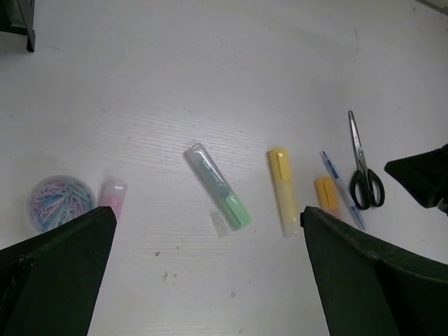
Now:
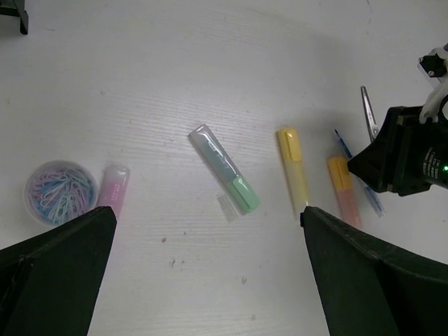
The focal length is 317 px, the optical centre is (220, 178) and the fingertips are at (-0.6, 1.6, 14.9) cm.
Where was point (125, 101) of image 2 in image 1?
[124, 119]
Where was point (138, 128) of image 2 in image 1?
[136, 145]
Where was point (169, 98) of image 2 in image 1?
[167, 117]
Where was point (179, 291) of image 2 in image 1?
[170, 304]
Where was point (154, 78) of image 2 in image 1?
[153, 97]
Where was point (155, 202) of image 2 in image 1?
[150, 217]
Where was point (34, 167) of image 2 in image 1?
[36, 181]
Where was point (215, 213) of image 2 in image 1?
[207, 228]
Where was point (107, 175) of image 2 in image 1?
[105, 189]
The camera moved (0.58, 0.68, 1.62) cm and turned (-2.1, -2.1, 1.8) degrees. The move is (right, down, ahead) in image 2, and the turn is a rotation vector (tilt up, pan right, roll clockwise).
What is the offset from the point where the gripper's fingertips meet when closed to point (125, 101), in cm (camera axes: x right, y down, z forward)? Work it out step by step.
Same point in image 1: (124, 119)
Lens distortion: small
With the camera's turn undone = (124, 119) rotated by (2.1, 2.1, -1.8) degrees = (134, 110)
Disparity in x = 134 - 125 = 9 px, too small to triangulate
Depth ~ 34.4 cm
Right of the camera = (x - centre x) * depth / focal length = (125 - 220) * 34.4 / 317 = -10.3 cm
Down from the camera = (y - centre y) * depth / focal length = (101 - 178) * 34.4 / 317 = -8.4 cm
Offset = (right, down, depth) - fingertips = (-10.3, -8.4, 34.4) - (-0.6, 1.6, 14.9) = (-9.7, -10.0, 19.5) cm
Between the fingers? no
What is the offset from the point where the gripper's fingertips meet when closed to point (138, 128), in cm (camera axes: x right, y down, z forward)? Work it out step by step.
Same point in image 1: (136, 145)
Lens distortion: small, but the parallax is too slight for a reliable depth
Depth ~ 34.7 cm
Right of the camera = (x - centre x) * depth / focal length = (138 - 220) * 34.7 / 317 = -9.0 cm
Down from the camera = (y - centre y) * depth / focal length = (128 - 178) * 34.7 / 317 = -5.5 cm
Offset = (right, down, depth) - fingertips = (-9.0, -5.5, 34.7) - (-0.6, 1.6, 14.9) = (-8.4, -7.1, 19.8) cm
Between the fingers? no
